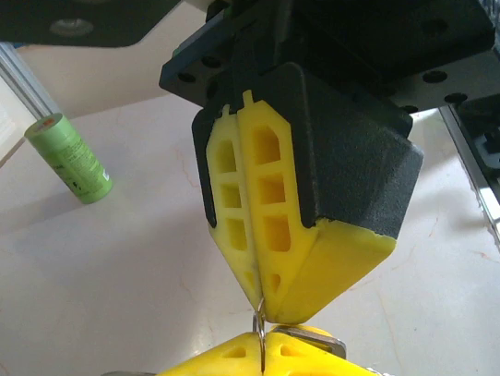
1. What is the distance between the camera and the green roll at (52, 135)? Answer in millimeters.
It's about 405 millimeters away.
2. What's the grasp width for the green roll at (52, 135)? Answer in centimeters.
Roughly 4.8 centimeters.
